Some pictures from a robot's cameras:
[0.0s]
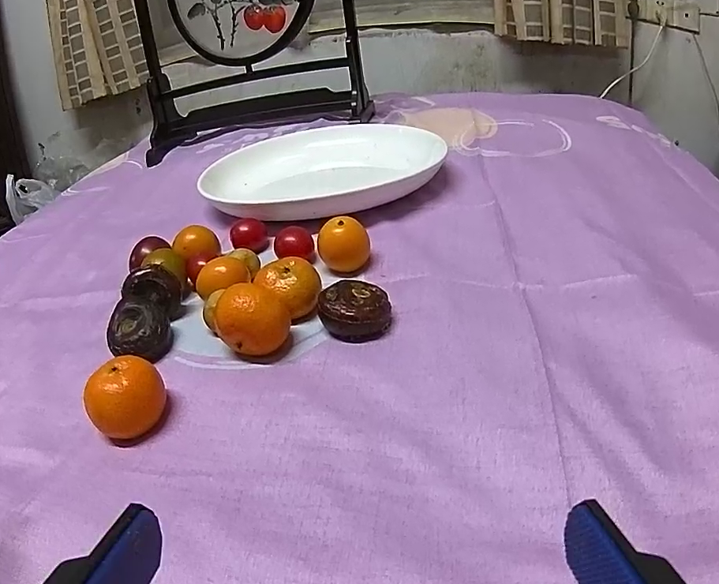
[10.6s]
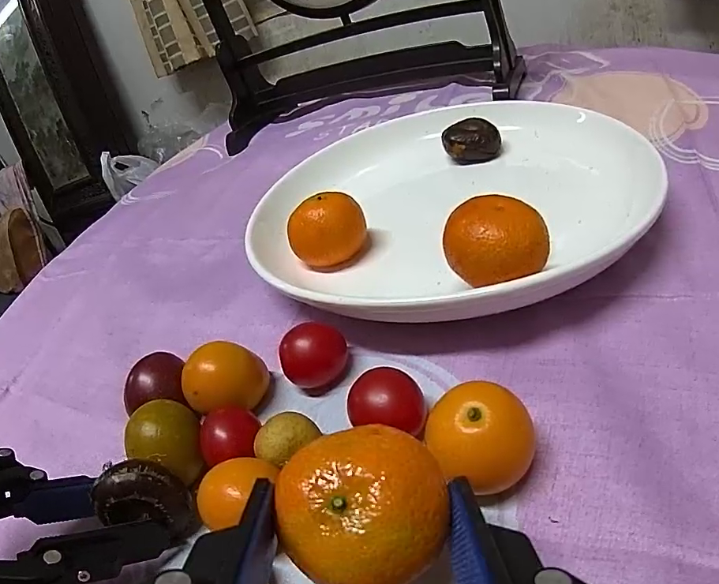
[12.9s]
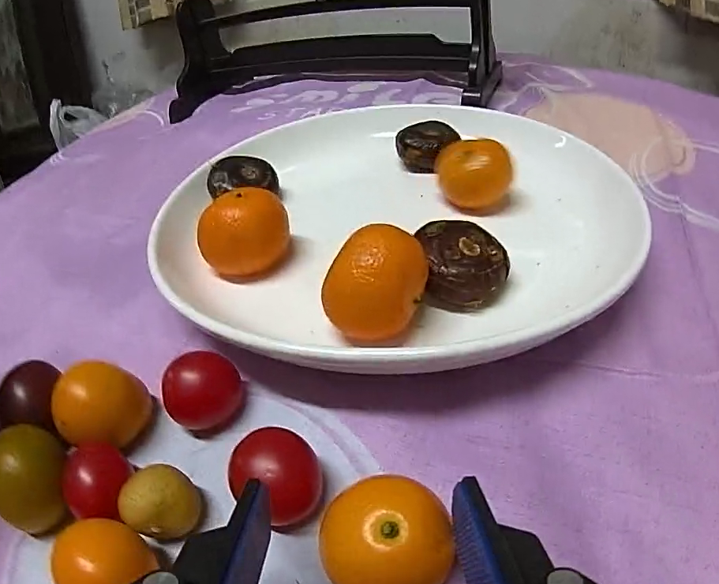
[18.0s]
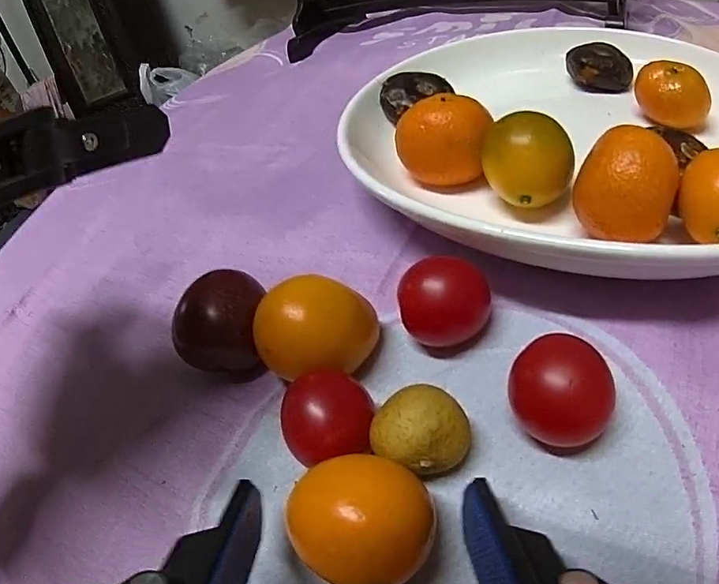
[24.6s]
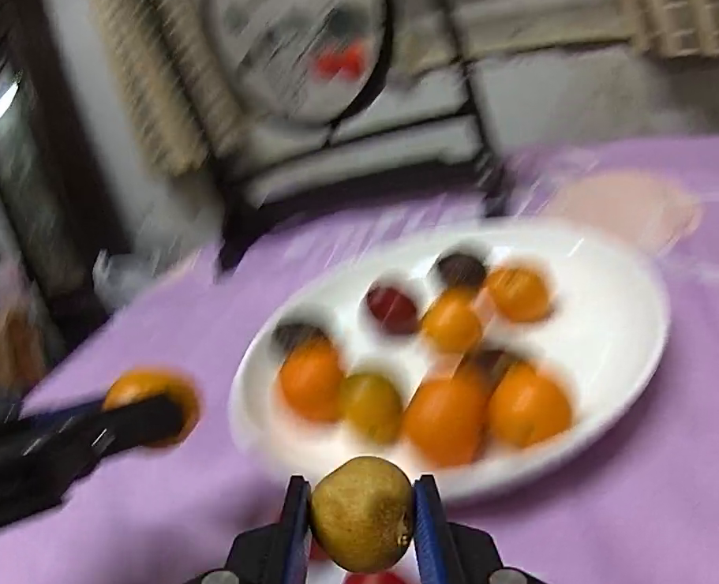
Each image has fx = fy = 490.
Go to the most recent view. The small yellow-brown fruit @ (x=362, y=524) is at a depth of 97 mm.
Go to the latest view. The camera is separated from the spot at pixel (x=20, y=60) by 1172 mm.
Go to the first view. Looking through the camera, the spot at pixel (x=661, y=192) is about 410 mm away.
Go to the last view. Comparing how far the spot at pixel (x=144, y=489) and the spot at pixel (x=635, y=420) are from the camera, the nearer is the spot at pixel (x=635, y=420).
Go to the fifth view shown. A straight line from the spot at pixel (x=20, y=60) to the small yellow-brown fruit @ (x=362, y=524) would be 1757 mm long.
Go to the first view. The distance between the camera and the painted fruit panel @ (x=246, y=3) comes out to 641 mm.
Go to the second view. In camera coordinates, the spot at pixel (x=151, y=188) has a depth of 554 mm.
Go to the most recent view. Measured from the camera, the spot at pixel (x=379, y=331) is 314 mm away.
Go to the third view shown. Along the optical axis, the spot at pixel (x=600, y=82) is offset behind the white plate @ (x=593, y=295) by 277 mm.
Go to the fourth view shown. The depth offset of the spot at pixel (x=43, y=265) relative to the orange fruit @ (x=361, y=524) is 220 mm.
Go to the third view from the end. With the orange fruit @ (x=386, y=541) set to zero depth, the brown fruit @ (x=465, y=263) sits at 91 mm.
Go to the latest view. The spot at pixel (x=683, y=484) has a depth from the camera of 158 mm.
